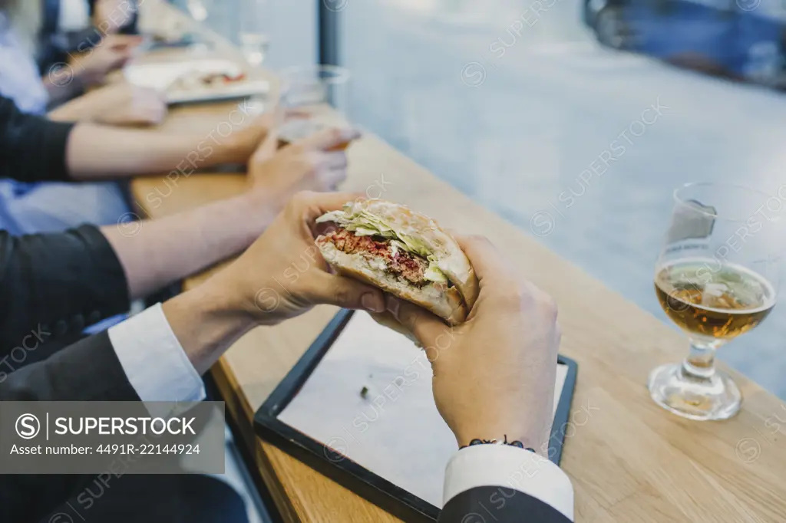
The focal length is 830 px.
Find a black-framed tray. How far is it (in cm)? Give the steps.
Position in the image: (360, 390)
Edge pixels: (270, 395), (558, 458)
Size in pixels = sqrt((558 - 270)^2 + (458 - 395)^2) = 295 px
Real size ≈ 19.9 cm
Distance from the camera = focal length * real size / size in pixels = 830 * 19.9 / 295 = 56.0 cm
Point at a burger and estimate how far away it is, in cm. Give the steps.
Position in the image: (401, 256)
Edge pixels: (322, 215), (477, 297)
Size in pixels = sqrt((477 - 322)^2 + (297 - 215)^2) = 175 px
Real size ≈ 11.9 cm
Distance from the camera = focal length * real size / size in pixels = 830 * 11.9 / 175 = 56.4 cm
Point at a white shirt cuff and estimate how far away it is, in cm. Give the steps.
Position in the image: (509, 475)
Edge pixels: (447, 463), (571, 487)
Size in pixels = sqrt((571 - 447)^2 + (487 - 463)^2) = 126 px
Real size ≈ 7.0 cm
Distance from the camera = focal length * real size / size in pixels = 830 * 7.0 / 126 = 46.1 cm
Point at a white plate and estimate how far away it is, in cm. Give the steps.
Position in the image: (193, 94)
Edge pixels: (124, 74), (269, 87)
Size in pixels = sqrt((269 - 124)^2 + (87 - 74)^2) = 146 px
Real size ≈ 21.9 cm
Distance from the camera = focal length * real size / size in pixels = 830 * 21.9 / 146 = 124.5 cm
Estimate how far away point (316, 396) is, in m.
0.582
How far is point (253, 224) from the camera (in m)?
0.767
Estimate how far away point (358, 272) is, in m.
0.550
